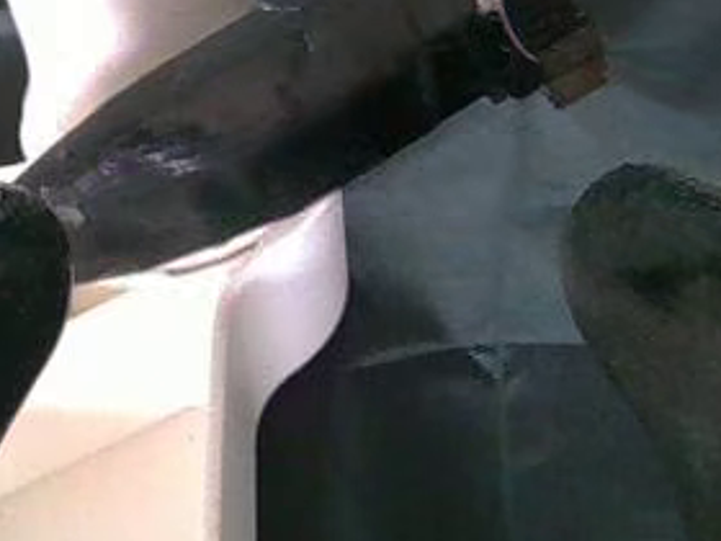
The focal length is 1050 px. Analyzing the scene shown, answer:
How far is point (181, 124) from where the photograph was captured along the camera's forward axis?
13.0 cm

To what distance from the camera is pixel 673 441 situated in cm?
8.7

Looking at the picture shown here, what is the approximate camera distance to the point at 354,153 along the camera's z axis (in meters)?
0.134

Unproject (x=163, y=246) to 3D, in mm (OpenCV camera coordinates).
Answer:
(-26, -3, 136)

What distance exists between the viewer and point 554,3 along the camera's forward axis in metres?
0.122

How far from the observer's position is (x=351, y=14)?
0.422 ft

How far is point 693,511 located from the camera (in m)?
0.086

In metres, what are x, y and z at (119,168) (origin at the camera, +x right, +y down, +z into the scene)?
(-0.031, -0.013, 0.131)

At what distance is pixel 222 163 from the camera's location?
0.428ft

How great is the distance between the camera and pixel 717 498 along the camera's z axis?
0.080m

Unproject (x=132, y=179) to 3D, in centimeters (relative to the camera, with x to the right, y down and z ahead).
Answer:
(-2.9, -1.2, 13.1)

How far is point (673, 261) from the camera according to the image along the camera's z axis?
84 mm
